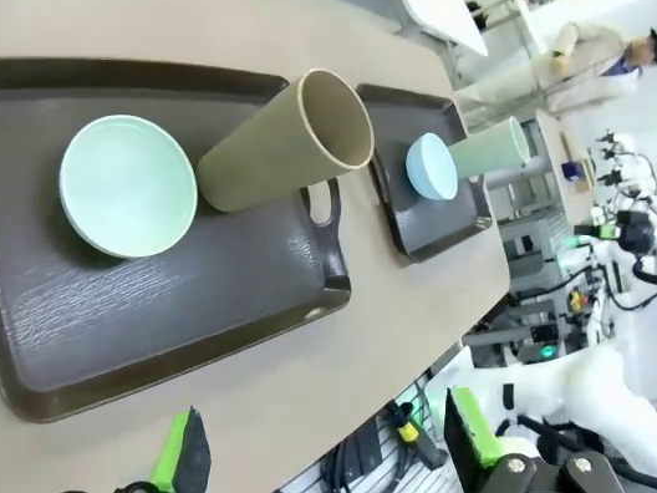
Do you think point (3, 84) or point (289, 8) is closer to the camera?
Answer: That would be point (3, 84).
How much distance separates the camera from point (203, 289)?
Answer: About 0.408 m.
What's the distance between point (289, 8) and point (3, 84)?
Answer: Looks like 0.449 m.
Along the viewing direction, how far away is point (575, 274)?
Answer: Roughly 2.143 m.
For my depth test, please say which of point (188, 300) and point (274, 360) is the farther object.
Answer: Point (274, 360) is farther.
